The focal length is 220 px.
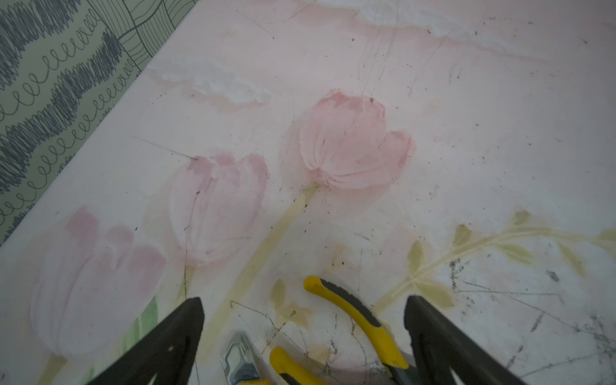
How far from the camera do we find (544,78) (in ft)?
0.800

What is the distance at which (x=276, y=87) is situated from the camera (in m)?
0.243

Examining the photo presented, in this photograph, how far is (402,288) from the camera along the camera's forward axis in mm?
171

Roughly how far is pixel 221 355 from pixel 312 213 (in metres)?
0.120

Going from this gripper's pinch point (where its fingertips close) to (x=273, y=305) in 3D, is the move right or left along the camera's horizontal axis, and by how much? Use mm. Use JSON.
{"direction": "left", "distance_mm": 25}

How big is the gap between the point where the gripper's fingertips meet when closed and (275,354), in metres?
0.077

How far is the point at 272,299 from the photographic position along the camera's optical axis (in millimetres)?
169

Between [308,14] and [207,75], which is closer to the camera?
[207,75]

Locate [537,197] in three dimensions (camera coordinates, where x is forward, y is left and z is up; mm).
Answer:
(196, -213, -7)

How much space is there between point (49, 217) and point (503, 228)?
40.0 cm

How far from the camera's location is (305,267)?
177 millimetres

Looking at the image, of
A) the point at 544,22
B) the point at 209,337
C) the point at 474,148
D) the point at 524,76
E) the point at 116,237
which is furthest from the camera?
the point at 544,22

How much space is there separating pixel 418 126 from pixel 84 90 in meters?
0.372

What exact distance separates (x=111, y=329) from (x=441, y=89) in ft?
1.211

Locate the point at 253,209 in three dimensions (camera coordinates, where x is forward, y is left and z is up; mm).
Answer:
(194, 46, -17)

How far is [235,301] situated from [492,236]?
0.220m

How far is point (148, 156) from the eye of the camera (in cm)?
21.3

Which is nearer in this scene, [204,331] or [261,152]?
[204,331]

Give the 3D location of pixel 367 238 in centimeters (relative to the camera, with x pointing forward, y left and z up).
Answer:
(18.5, -5.3, -4.0)

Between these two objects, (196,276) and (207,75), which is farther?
(207,75)

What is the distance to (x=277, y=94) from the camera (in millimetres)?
239

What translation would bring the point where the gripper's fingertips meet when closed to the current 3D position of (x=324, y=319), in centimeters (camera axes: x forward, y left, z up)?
(6.9, -1.5, -4.2)

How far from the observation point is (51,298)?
170 mm

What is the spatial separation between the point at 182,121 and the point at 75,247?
0.456 ft

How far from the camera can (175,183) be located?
203 mm

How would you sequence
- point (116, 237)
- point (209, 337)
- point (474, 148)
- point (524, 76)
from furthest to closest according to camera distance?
point (524, 76), point (474, 148), point (116, 237), point (209, 337)

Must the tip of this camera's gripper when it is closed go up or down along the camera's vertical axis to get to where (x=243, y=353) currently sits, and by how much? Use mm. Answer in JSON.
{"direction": "down", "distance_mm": 58}
